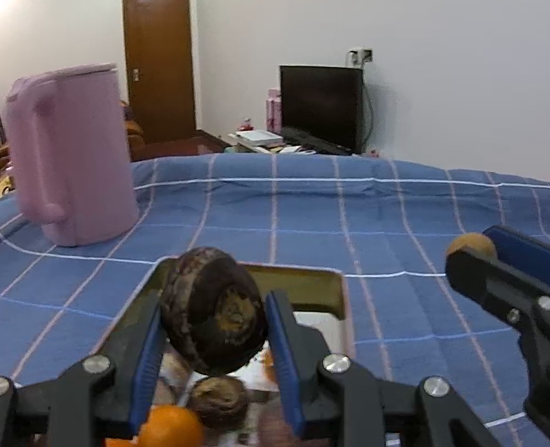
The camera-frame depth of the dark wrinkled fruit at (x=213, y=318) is 10.0 centimeters.
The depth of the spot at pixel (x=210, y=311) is 10.0 centimeters.
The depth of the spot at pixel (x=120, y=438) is 6.1 centimeters.
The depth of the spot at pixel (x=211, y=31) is 343.3 centimeters.
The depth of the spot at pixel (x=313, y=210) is 44.8 centimeters.
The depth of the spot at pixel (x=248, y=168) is 47.8 centimeters.
